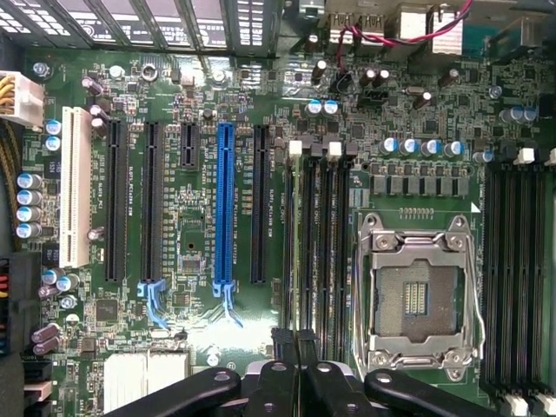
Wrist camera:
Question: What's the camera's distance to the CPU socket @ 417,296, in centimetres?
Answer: About 20.8 centimetres.

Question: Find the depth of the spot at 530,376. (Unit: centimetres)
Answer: About 21.3 centimetres.

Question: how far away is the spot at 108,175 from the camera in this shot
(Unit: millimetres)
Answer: About 194 millimetres.

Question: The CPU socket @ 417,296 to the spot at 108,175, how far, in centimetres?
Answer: About 19.6 centimetres.

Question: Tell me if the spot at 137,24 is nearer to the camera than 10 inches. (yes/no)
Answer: Yes.

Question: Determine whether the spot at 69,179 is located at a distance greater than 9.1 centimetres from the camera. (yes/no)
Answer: Yes.

